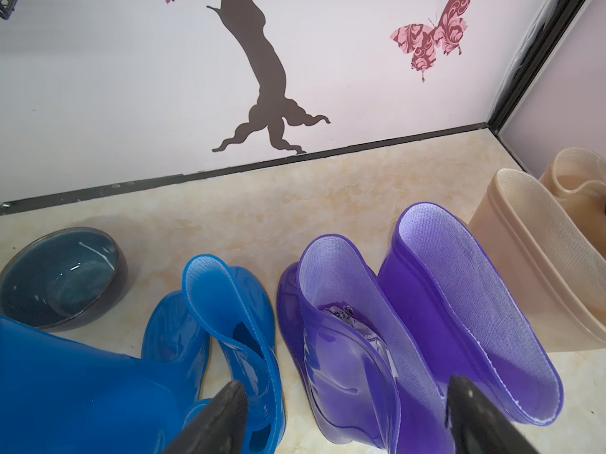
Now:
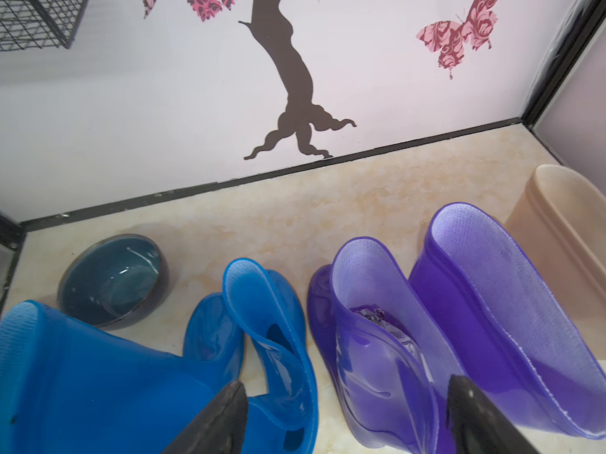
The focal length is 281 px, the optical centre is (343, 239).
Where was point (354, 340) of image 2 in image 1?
[321, 338]
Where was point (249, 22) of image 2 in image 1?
[218, 8]
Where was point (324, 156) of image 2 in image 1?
[297, 152]
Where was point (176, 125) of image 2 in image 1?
[137, 112]
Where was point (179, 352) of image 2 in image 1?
[137, 354]
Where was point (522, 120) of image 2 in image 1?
[488, 125]
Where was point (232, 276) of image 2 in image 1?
[193, 273]
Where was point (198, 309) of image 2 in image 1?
[159, 308]
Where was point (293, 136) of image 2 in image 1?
[264, 130]
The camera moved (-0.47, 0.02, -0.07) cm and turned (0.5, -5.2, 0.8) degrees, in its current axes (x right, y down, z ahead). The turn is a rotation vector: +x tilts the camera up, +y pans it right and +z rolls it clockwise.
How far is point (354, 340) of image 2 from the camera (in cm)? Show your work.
In image 1: (321, 338)
Lens distortion: small, but non-square pixels can throw off triangulation
Estimated depth: about 19.9 cm
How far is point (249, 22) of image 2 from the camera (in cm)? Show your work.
In image 1: (218, 8)
Lens distortion: small, but non-square pixels can throw off triangulation
Estimated depth: about 42.8 cm
